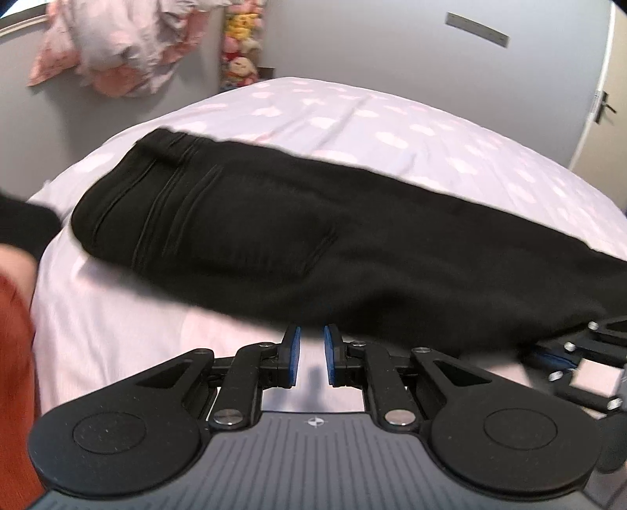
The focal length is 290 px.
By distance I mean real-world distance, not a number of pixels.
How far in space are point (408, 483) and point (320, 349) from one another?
0.153 meters

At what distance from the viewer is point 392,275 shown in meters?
0.195

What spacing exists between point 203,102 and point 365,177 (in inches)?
21.04

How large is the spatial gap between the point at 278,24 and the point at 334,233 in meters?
2.024

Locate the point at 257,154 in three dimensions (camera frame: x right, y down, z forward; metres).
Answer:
(-0.059, -0.111, 0.285)

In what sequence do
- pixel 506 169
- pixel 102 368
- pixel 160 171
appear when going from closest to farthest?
pixel 102 368 < pixel 160 171 < pixel 506 169

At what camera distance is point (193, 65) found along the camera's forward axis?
1.387 m

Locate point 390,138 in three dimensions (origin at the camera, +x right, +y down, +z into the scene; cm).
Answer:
(14.8, -24.0, 52.0)

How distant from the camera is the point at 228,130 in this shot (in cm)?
45.8

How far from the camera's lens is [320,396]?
170 millimetres

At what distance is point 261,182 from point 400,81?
1781mm

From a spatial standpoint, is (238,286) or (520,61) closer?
(238,286)

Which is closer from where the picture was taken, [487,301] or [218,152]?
[487,301]

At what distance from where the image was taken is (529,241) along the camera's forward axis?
0.311 m

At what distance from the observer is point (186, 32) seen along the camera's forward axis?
1052mm

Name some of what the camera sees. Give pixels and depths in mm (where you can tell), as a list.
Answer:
- door (608, 90)
- bed (118, 334): 174 mm

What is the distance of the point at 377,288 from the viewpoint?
184 millimetres

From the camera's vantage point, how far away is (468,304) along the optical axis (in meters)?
0.182
